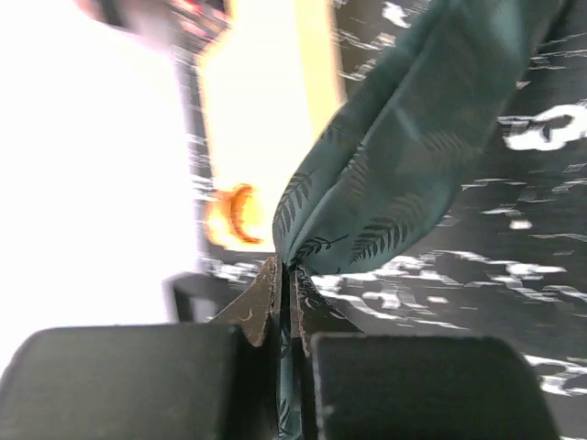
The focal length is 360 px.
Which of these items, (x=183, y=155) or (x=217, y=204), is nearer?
(x=217, y=204)

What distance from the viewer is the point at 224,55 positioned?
394 millimetres

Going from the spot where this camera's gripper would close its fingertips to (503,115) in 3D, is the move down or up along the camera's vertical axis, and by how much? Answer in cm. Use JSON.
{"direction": "up", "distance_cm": 9.2}

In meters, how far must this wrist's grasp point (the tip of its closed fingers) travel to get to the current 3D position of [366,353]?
0.109

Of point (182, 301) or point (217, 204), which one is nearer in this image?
point (217, 204)

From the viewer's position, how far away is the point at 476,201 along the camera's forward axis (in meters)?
0.261

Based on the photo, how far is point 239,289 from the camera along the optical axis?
54.8cm

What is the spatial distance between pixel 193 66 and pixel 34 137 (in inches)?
9.62

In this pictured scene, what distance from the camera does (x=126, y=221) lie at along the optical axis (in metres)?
0.556

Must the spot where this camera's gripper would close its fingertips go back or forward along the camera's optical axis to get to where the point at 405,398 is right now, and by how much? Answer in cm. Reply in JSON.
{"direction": "back", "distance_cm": 11.4}

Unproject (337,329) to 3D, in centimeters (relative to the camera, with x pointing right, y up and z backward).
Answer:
(1.0, -2.4, -8.0)

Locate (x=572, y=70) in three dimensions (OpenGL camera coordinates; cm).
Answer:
(16.4, 9.0, -20.8)

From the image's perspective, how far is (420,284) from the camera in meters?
0.306

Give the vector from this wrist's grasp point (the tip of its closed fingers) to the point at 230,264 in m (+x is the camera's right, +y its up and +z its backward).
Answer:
(-0.098, -0.045, -0.409)

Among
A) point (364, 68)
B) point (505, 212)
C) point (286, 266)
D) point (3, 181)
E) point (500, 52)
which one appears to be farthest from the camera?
point (3, 181)

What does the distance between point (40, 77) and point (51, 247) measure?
0.749 feet

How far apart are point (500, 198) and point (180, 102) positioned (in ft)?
1.734

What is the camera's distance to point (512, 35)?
0.669ft

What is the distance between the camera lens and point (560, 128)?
0.711 ft

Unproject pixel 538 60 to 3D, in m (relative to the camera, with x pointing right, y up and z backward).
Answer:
(0.152, 0.101, -0.220)

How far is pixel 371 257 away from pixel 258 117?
0.263 meters

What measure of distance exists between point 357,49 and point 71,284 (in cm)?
48.6

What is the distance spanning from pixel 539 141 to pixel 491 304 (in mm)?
119

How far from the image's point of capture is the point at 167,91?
59.1cm

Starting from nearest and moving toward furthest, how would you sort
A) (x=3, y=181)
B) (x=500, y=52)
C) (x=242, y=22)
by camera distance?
(x=500, y=52) → (x=242, y=22) → (x=3, y=181)

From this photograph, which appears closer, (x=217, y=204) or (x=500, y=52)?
(x=500, y=52)

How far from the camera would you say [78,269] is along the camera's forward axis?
51.3 cm
